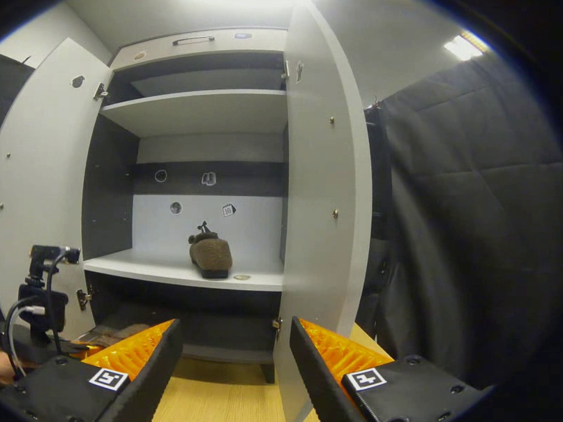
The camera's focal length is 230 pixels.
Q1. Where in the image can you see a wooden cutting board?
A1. This photo doesn't show any wooden cutting board.

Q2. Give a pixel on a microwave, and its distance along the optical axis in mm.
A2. This image doesn't seem to have a microwave in it.

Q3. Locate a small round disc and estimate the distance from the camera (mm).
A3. (x=241, y=277), 440 mm

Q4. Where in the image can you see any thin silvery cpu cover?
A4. The camera can't see the thin silvery cpu cover from here.

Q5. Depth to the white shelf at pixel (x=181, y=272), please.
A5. approximately 433 mm

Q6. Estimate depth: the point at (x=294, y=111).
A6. approximately 373 mm

